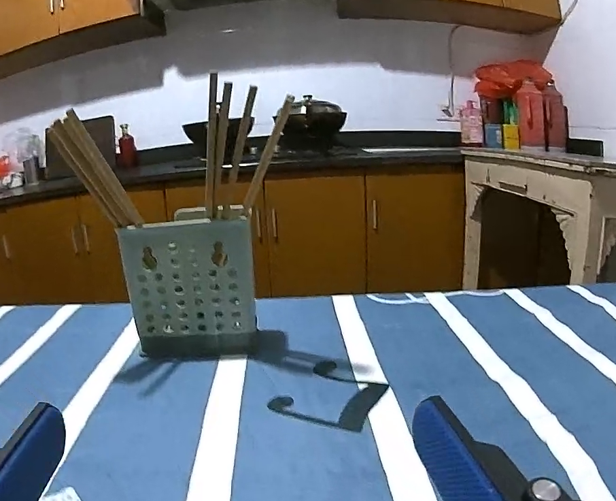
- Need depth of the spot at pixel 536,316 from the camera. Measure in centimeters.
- About 49.0 centimeters.
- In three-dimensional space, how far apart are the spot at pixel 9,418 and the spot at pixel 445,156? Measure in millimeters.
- About 1566 millimeters.
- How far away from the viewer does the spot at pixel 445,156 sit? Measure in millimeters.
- Looks like 1531 millimeters.
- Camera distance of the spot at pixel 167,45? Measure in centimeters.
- Around 189.2 centimeters.
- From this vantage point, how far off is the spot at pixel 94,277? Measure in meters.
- 1.584 meters or so.
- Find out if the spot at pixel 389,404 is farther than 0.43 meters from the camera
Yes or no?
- No.
